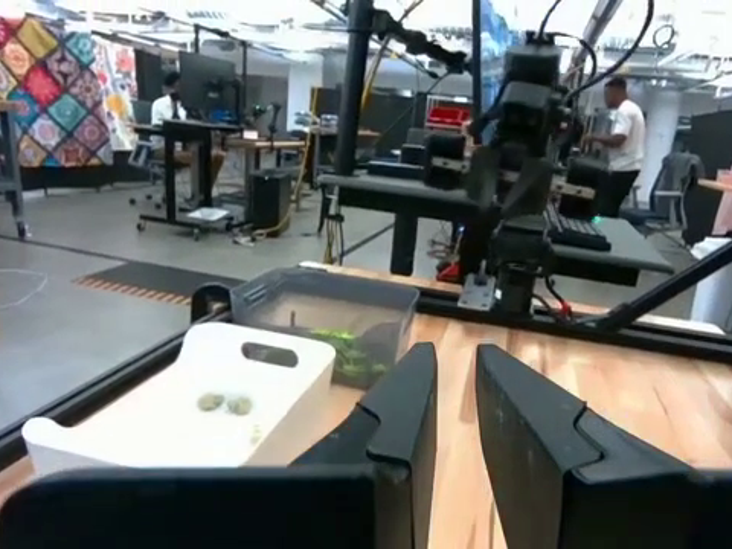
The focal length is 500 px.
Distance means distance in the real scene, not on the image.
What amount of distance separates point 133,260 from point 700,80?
5.140 m

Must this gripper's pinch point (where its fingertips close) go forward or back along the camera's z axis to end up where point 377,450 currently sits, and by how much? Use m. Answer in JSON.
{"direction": "back", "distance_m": 0.046}

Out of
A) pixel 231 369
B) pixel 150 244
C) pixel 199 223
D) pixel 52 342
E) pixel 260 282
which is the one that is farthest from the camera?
pixel 199 223

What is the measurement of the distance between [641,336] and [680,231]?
4.145m

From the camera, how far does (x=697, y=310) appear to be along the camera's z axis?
2.954 meters

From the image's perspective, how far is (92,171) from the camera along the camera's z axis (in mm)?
5828

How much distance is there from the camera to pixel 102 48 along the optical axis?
566.3 centimetres

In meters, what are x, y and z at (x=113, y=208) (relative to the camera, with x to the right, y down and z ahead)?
(-2.555, -0.675, 5.285)

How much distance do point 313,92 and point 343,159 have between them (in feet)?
13.718

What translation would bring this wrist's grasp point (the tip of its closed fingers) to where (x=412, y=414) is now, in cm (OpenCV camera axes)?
(-1.4, 0.0, -3.7)

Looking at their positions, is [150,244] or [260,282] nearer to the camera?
[260,282]

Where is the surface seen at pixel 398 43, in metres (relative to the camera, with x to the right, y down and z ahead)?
(0.084, -0.575, 1.228)

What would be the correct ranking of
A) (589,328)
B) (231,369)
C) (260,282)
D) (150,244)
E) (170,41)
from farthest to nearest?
(170,41) → (150,244) → (589,328) → (260,282) → (231,369)

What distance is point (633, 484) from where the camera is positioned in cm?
4.4

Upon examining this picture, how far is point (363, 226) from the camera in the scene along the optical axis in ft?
15.741

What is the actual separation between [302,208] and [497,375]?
5.438 meters

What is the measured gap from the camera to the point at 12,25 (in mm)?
5036

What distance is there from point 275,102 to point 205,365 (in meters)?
5.021

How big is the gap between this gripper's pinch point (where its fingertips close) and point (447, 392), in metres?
0.448

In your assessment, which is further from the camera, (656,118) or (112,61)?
(112,61)

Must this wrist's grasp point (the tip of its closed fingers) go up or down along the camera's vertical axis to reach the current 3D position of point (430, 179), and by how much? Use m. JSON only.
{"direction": "up", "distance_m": 0.123}

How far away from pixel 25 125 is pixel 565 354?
6113 mm

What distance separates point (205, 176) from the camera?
4725 millimetres

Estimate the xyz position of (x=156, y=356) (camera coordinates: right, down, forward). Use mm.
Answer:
(-217, 85, 535)

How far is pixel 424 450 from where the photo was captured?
0.068 m

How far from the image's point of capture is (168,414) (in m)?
0.437

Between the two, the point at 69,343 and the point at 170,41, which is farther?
the point at 170,41
